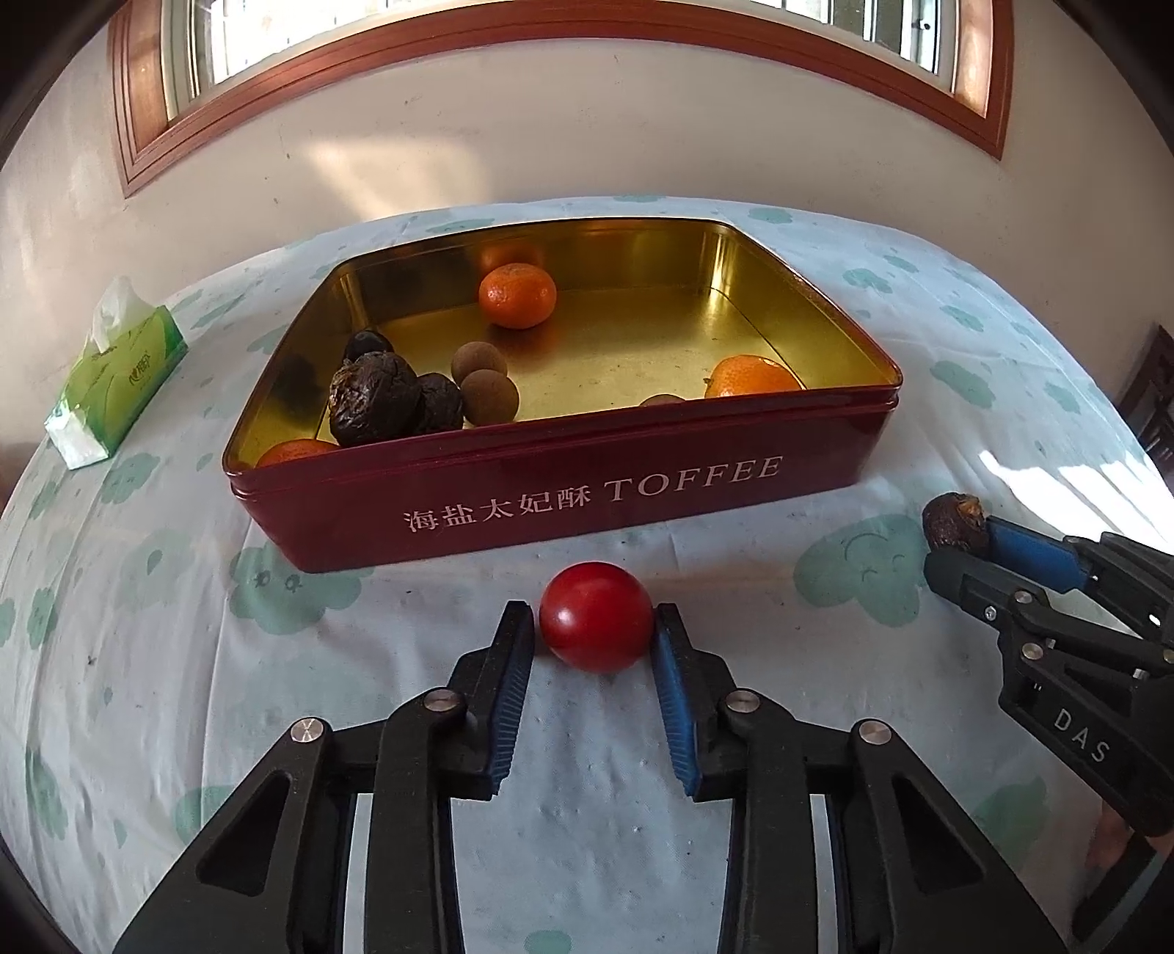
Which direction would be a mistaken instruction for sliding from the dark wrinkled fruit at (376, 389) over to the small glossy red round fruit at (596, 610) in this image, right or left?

left

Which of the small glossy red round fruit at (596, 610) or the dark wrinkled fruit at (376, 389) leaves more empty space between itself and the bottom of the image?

the dark wrinkled fruit

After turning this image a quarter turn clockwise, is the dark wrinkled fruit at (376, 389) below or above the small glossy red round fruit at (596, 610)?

above

